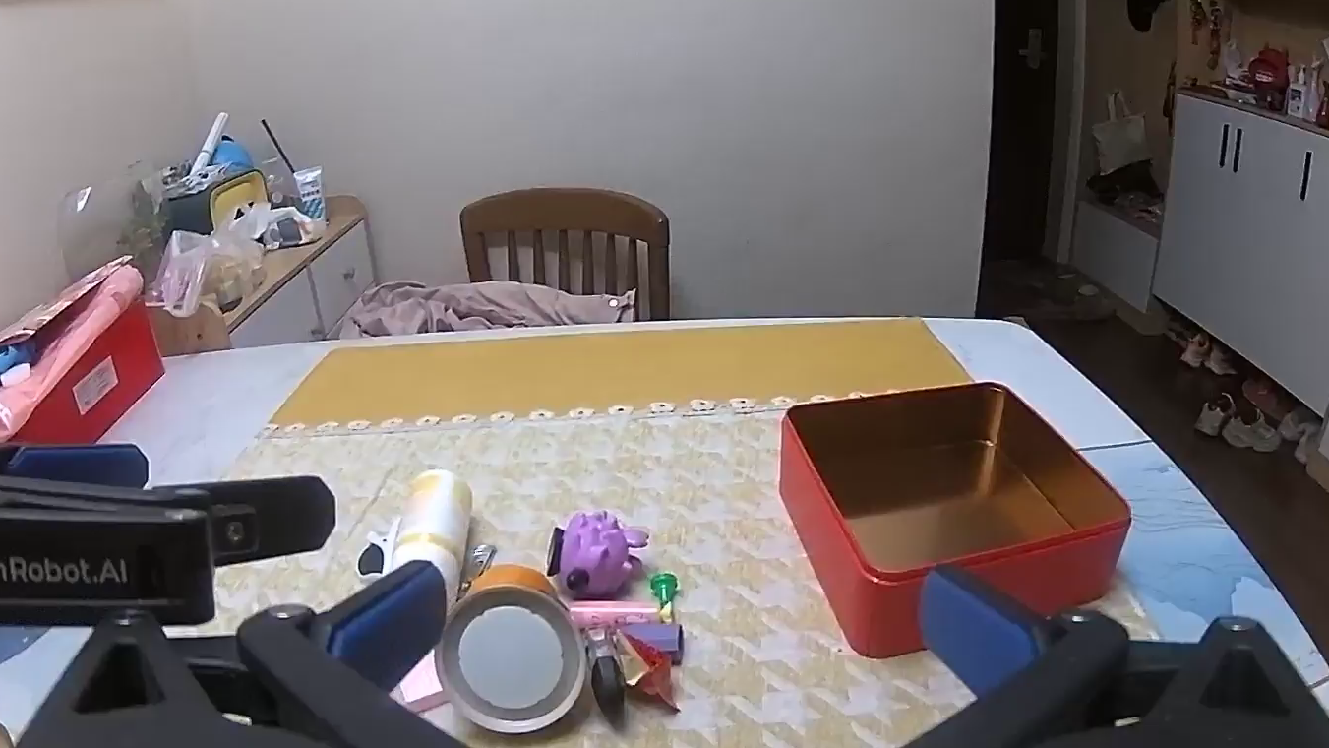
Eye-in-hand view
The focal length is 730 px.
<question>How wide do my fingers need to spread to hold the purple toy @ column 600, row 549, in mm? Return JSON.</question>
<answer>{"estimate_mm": 51}</answer>
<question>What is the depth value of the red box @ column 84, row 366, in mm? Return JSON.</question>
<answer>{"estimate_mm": 599}</answer>
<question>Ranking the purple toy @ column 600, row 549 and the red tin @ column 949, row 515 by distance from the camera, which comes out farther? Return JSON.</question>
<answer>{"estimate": "red tin"}</answer>
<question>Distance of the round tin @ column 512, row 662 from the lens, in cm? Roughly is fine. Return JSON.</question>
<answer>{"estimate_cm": 34}</answer>
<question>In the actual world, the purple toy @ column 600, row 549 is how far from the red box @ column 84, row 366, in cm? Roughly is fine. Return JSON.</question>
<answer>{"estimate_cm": 65}</answer>
